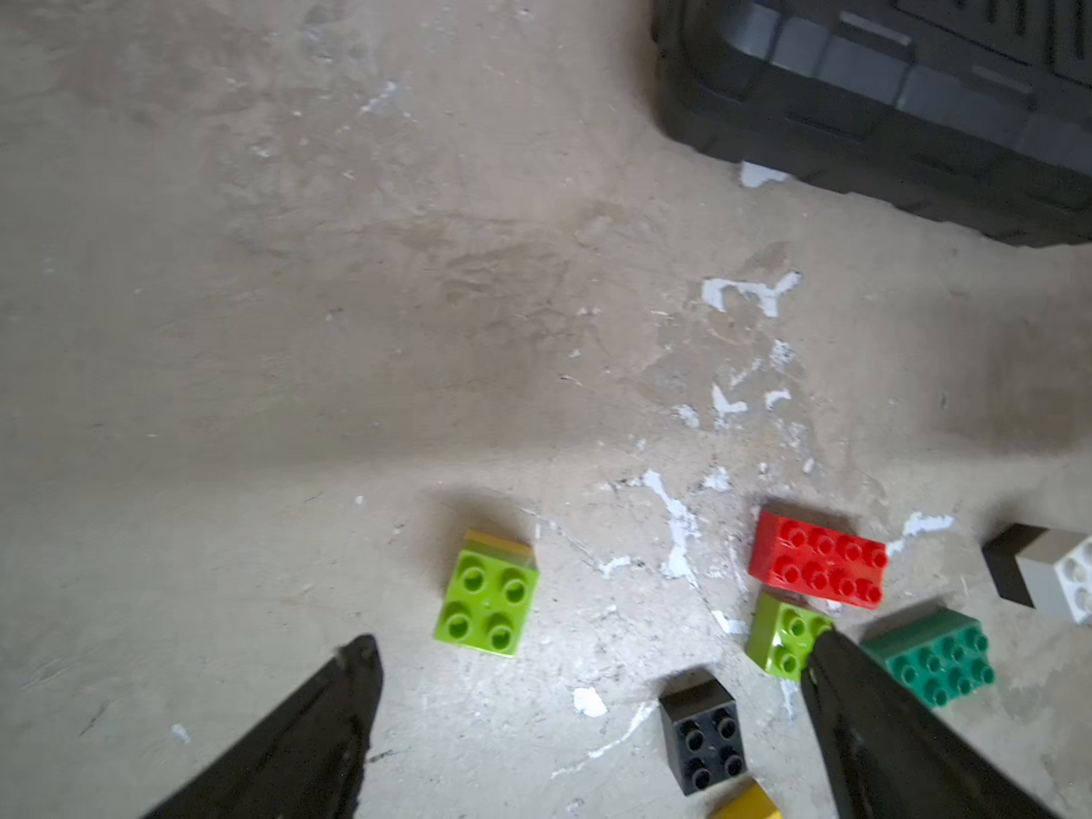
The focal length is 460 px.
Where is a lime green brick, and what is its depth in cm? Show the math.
Pixel: (785, 626)
Edge pixels: (771, 674), (797, 607)
Apparent size = √((797 − 771)² + (674 − 607)²) = 72 px
Physical size ≈ 3.2 cm
Depth = focal length × physical size / apparent size = 460 × 3.2 / 72 = 20.4 cm
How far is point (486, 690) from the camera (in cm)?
20.6
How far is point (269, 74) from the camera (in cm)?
20.3
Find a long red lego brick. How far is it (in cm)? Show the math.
Pixel: (812, 561)
Edge pixels: (753, 544), (881, 580)
Apparent size = √((881 − 753)² + (580 − 544)²) = 133 px
Physical size ≈ 6.8 cm
Depth = focal length × physical size / apparent size = 460 × 6.8 / 133 = 23.5 cm
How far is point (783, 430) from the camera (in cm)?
24.9
